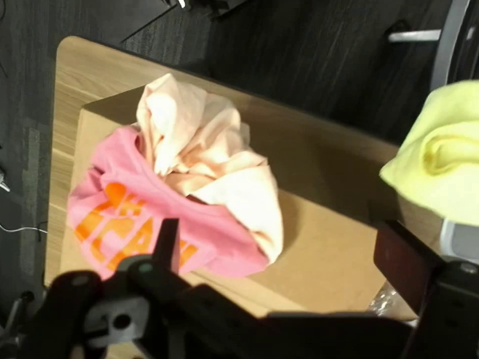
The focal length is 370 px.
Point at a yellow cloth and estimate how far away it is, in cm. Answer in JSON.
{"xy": [478, 154], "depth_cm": 27.7}
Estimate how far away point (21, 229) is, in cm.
219.6
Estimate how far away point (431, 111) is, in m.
0.31
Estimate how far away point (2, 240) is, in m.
2.30
